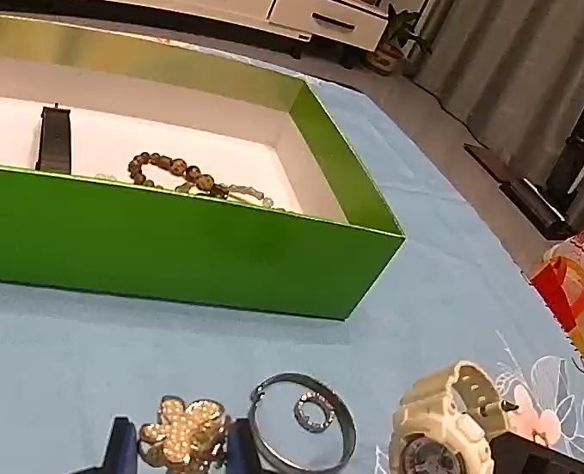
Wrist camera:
Pixel (48, 100) vs the green box at pixel (128, 233): is the first one nearer the camera? Write 1 for yes and 0 for no.
0
Pixel (46, 168) vs the pearl flower brooch at pixel (182, 429): is the first one nearer the camera? Write 1 for yes and 0 for no.
0
Pixel (361, 233) vs pixel (19, 442): is the first one nearer the camera? Write 1 for yes and 0 for no.
0
Pixel (452, 71) vs pixel (310, 224): is the first one nearer the camera? Write 1 for yes and 0 for no.
0
From this vantage point, how far off is pixel (238, 234)?
26.3 centimetres
